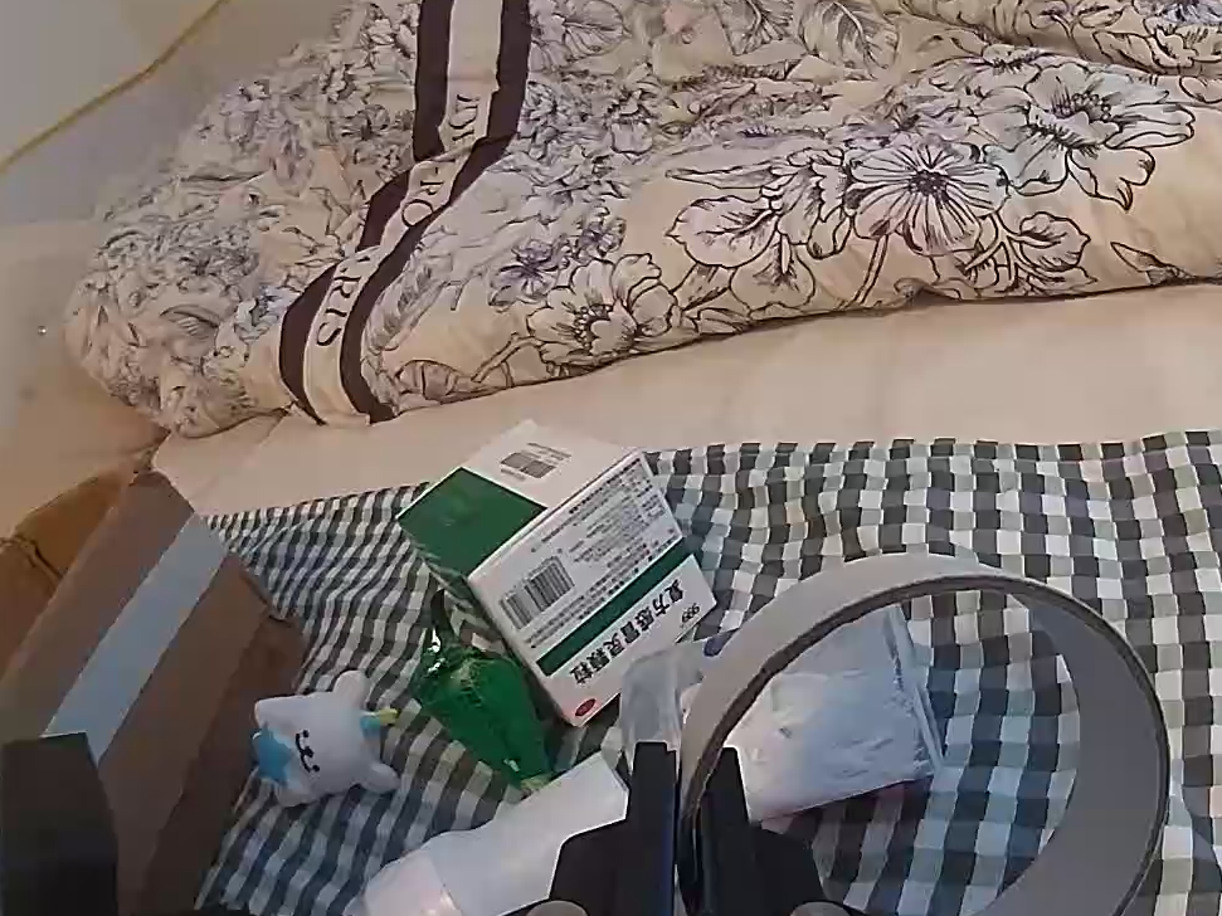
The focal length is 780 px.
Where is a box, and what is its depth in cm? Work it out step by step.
Pixel: (553, 531)
Endpoints: (488, 622), (653, 479)
Span in pixels = sqrt((653 - 488)^2 + (622 - 479)^2) = 218 px
True span ≈ 7.5 cm
Depth = focal length * true span / span in pixels = 780 * 7.5 / 218 = 26.8 cm
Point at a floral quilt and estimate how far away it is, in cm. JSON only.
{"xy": [1182, 59], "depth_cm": 31.9}
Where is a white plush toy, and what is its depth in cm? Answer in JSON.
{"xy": [315, 741], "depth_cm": 30.0}
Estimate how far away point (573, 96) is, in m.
0.72
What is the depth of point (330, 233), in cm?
75.9
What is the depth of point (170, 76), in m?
1.24
